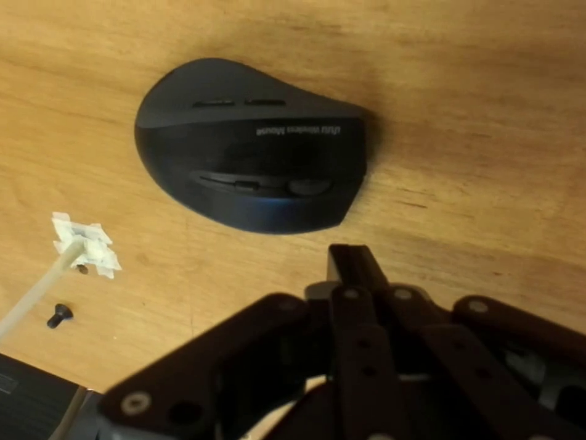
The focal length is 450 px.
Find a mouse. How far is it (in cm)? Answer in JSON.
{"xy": [250, 147], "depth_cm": 16.4}
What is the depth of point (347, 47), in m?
0.167
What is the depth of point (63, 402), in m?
1.650
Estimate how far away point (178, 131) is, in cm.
17.1
